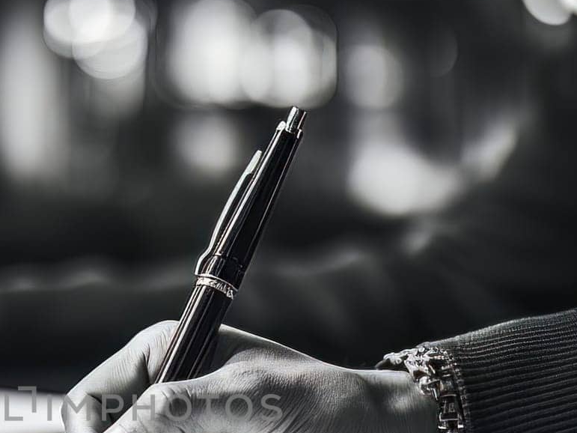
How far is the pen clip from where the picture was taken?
53 cm
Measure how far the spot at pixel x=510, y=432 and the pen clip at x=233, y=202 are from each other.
12 cm
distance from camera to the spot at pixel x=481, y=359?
57 cm
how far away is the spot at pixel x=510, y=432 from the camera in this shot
56 cm
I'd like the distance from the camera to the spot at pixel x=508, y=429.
56 cm
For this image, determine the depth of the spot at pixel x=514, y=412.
56 cm
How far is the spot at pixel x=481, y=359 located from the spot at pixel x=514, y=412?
2 cm
